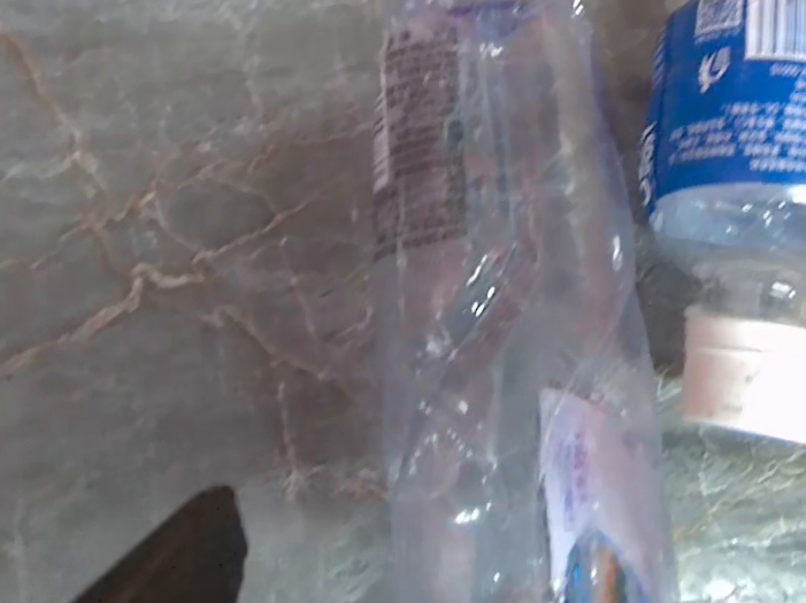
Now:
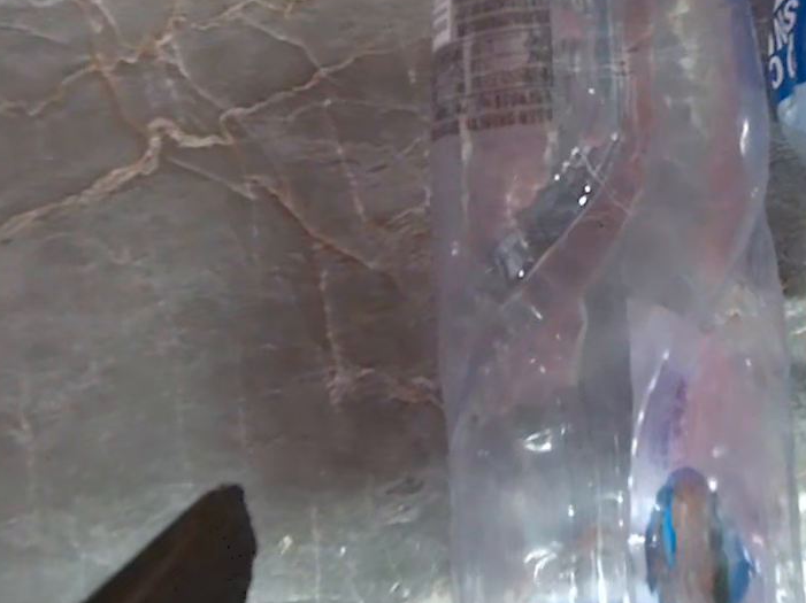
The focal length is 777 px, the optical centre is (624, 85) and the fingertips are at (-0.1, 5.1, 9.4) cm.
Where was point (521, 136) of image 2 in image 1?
[444, 252]
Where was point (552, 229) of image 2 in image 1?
[468, 327]
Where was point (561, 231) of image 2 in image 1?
[475, 328]
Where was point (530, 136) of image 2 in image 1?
[451, 250]
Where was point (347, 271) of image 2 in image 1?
[301, 382]
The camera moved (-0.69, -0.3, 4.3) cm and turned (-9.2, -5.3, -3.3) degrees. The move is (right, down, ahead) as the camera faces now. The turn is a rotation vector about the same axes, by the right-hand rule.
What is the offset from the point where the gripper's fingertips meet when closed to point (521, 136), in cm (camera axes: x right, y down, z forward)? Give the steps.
Match in image 1: (444, 252)
Lens distortion: small, but non-square pixels can throw off triangulation
Depth by eye ~ 10.7 cm
Right of the camera = (x - centre x) * depth / focal length = (521 - 624) * 10.7 / 777 = -1.4 cm
Down from the camera = (y - centre y) * depth / focal length = (136 - 85) * 10.7 / 777 = 0.7 cm
Offset = (right, down, depth) - fingertips = (-1.4, 0.7, 10.7) - (-0.1, 5.1, 9.4) = (-1.3, -4.4, 1.3) cm
Between the fingers? no
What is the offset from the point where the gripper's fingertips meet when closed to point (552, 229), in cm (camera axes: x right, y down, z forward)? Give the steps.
Match in image 1: (468, 327)
Lens distortion: small, but non-square pixels can throw off triangulation
Depth by eye ~ 10.6 cm
Right of the camera ~ -1.0 cm
Down from the camera ~ 1.8 cm
Offset = (right, down, depth) - fingertips = (-1.0, 1.8, 10.6) - (-0.1, 5.1, 9.4) = (-0.9, -3.3, 1.2) cm
Between the fingers? no
